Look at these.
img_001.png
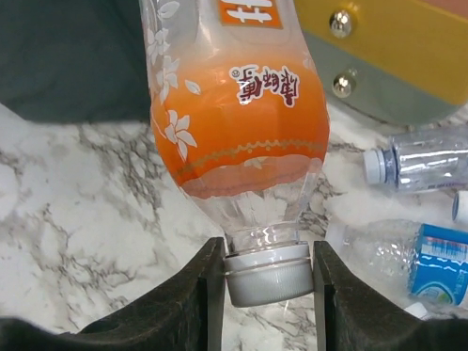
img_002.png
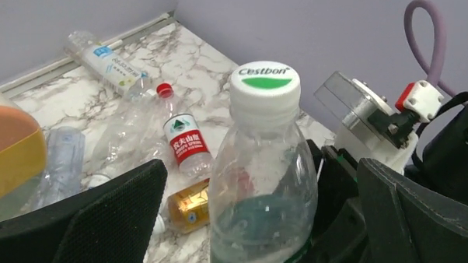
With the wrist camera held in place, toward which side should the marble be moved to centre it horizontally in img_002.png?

Right

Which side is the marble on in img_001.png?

Left

